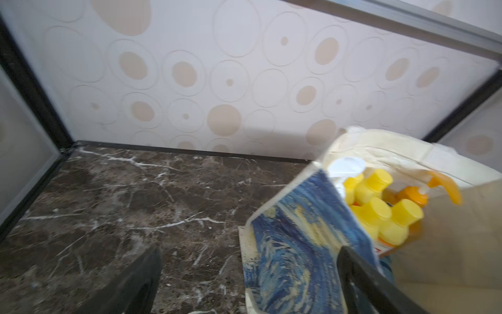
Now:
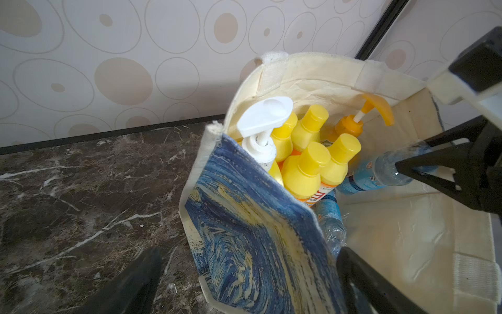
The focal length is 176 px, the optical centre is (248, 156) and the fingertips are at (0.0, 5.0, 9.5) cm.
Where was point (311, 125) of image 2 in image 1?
[375, 185]
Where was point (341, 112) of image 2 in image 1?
[405, 182]
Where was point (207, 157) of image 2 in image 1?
[300, 182]
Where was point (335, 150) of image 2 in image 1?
[395, 211]
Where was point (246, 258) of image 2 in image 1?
[304, 274]
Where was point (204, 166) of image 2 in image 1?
[294, 188]
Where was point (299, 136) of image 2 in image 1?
[361, 192]
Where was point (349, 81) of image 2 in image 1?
[416, 157]
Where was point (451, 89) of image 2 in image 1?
out of view
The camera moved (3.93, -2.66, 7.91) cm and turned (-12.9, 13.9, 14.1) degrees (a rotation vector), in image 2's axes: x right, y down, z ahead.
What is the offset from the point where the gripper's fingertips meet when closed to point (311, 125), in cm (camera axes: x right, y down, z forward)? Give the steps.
Same point in image 1: (375, 185)
Lens distortion: small
Corrected for the turn = (375, 185) rotated by (12.9, -13.9, -14.1) degrees = (318, 121)
Disparity in x = 318 - 311 = 7 px, too small to triangulate
Estimated depth ~ 23.8 cm
Right of the camera ~ 8.5 cm
Down from the camera ~ -3.9 cm
Offset = (right, down, depth) - fingertips = (8.5, -3.9, 23.8) - (0.0, 5.0, 9.5) = (8.5, -8.9, 14.3) cm
Would closing now pinch that exact spot? no
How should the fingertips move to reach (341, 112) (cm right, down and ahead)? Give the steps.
Same point in image 1: (405, 182)
Lens distortion: small
Corrected for the turn = (405, 182) rotated by (12.9, -13.9, -14.1) degrees = (340, 113)
Disparity in x = 340 - 341 = -1 px, too small to triangulate
Estimated depth ~ 27.3 cm
Right of the camera ~ 14.3 cm
Down from the camera ~ -6.4 cm
Offset = (right, down, depth) - fingertips = (14.3, -6.4, 27.3) - (0.0, 5.0, 9.5) = (14.3, -11.4, 17.8) cm
Would closing now pinch that exact spot? no
